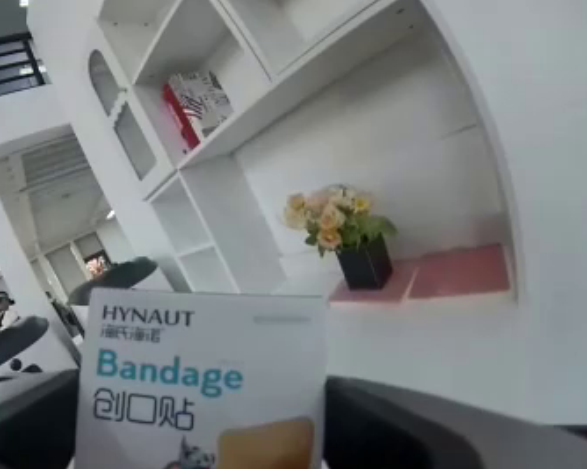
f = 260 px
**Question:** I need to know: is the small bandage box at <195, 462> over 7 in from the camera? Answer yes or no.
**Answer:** No

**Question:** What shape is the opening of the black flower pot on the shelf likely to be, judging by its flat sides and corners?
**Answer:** Square

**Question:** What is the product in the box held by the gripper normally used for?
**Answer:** Covering small cuts and wounds

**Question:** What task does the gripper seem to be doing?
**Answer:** It seems to be holding up a small box near a white shelf unit.

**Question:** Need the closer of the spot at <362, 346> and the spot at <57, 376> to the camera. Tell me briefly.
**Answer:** The spot at <57, 376>, by the look of it.

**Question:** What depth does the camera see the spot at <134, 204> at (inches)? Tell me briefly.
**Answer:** Around 57.7 in.

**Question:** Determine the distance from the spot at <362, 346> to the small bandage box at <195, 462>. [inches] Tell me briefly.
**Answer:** Looks like 19.0 in.

